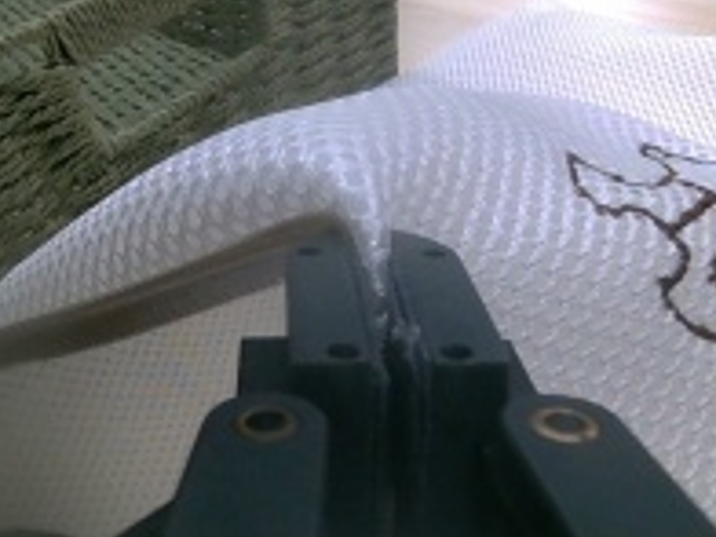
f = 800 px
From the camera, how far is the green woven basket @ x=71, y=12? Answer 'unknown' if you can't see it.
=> 235 millimeters
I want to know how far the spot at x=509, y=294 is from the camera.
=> 182 millimeters
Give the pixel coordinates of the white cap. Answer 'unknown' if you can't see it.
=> unknown
